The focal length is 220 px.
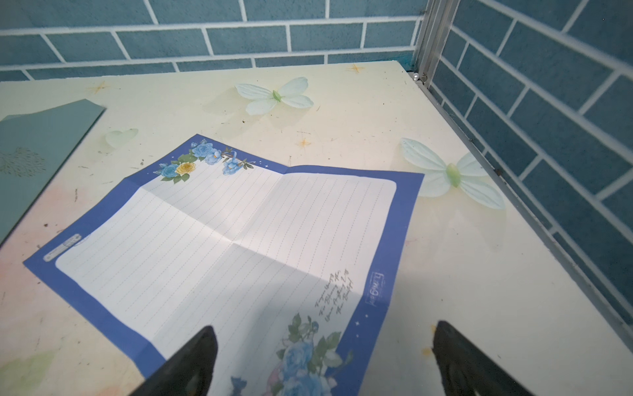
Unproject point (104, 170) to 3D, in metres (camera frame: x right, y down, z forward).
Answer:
(-0.218, -0.035, 0.223)

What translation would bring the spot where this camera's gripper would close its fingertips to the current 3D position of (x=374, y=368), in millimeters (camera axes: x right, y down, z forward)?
(32, 39, 39)

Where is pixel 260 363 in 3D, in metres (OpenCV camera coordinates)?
(-0.032, 0.076, 0.116)

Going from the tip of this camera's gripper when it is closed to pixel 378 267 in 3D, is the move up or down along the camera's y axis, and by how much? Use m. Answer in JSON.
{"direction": "up", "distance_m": 0.018}

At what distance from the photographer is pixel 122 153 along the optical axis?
0.783ft

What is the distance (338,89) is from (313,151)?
0.441 ft

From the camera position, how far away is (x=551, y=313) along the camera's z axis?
0.154m

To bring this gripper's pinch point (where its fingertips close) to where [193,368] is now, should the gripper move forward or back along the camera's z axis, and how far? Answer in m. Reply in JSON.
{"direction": "back", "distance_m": 0.018}

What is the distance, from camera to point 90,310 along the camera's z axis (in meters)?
0.148

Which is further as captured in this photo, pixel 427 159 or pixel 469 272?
pixel 427 159

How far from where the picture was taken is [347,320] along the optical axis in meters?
0.117

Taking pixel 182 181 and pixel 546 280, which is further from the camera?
pixel 182 181

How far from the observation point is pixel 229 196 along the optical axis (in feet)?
0.676

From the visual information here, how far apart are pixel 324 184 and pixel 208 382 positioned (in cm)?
15.6

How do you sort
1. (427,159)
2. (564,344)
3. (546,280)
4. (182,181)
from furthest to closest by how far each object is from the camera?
(427,159) → (182,181) → (546,280) → (564,344)

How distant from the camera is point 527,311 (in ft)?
0.507

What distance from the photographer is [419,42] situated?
0.386 m

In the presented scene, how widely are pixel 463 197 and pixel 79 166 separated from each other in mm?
381

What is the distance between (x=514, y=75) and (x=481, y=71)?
52mm

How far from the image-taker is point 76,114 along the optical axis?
0.276m

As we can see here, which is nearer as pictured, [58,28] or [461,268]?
[461,268]

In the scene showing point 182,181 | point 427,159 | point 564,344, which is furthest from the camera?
point 427,159

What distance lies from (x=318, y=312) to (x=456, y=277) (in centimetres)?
11.1

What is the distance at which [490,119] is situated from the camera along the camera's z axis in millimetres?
299

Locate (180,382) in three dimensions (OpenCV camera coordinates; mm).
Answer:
(-45, 52, 70)

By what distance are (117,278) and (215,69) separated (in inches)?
13.51

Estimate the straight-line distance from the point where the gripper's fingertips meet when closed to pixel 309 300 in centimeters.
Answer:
3.9
